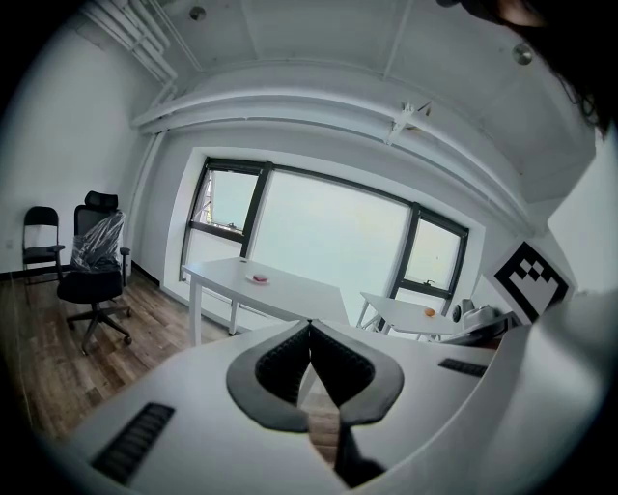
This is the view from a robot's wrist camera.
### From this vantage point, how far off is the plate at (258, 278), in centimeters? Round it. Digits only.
79

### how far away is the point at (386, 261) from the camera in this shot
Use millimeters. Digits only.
1458

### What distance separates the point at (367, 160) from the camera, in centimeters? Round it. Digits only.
112

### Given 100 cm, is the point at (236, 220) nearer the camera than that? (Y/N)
N

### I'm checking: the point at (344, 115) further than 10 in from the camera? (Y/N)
Y

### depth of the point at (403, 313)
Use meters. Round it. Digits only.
0.89

